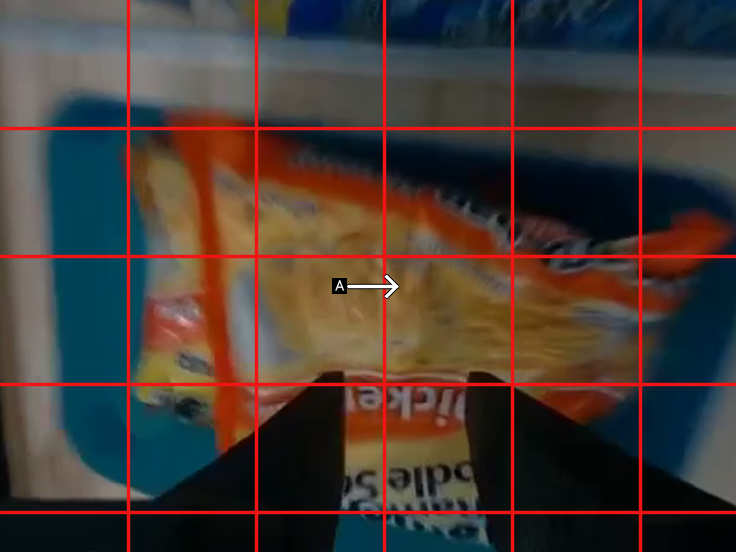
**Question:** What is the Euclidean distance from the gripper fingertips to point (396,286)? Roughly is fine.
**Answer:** About 25 millimetres straight-line.

